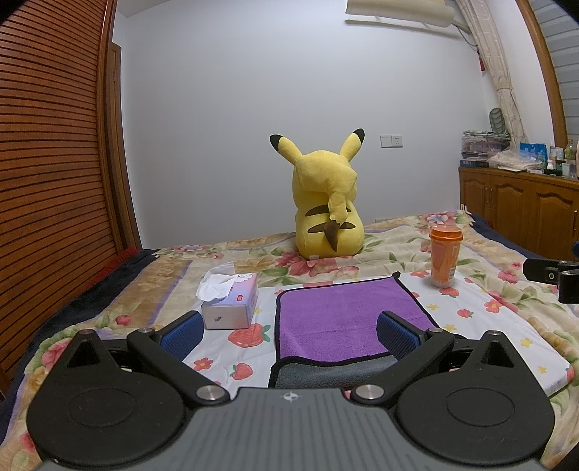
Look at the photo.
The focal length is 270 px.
Prompt: If I'm looking through this camera, how far away is pixel (498, 299) in feet?
Response: The depth is 1.6 ft.

Prompt: Please compute the straight-line distance between pixel (173, 340) and pixel (492, 190). (in feet)
Response: About 6.6 ft.

Prompt: Depth estimate for pixel (389, 68), please. (in feet)
Response: I'd estimate 5.2 ft.

Prompt: Pixel (173, 340) vs pixel (151, 222): is the first one farther from the camera? Answer yes or no.
Response: No.

